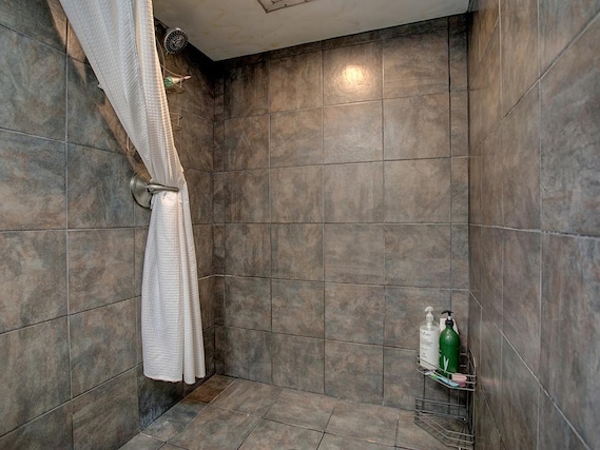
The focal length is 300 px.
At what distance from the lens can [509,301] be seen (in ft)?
2.67

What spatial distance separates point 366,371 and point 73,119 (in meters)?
1.78

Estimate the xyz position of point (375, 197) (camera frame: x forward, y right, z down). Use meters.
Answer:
(1.57, 0.41, -0.15)

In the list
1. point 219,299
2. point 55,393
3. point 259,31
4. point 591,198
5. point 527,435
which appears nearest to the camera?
point 591,198

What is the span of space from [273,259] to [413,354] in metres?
0.91

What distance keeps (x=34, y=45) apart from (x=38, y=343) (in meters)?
1.01

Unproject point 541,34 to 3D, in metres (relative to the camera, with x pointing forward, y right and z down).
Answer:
(0.61, 0.50, -0.39)

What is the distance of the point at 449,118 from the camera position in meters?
1.47

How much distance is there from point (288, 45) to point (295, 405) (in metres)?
2.02

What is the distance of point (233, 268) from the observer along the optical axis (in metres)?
1.87

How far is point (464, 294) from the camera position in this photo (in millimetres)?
1461

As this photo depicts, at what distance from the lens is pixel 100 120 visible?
1.21m

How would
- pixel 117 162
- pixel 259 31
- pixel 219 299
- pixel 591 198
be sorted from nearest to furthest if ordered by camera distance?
pixel 591 198 < pixel 117 162 < pixel 259 31 < pixel 219 299

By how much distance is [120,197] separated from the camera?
130 cm

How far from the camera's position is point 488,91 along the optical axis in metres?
1.06

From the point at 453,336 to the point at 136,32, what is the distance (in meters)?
1.74

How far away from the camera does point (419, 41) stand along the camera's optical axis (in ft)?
4.94

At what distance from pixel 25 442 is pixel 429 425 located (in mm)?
1611

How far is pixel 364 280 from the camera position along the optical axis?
160 centimetres

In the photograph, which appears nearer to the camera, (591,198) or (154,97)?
(591,198)

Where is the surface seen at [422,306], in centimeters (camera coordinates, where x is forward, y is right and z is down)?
(151, 63, 42)

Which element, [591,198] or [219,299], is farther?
[219,299]

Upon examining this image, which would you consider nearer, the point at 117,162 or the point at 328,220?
the point at 117,162
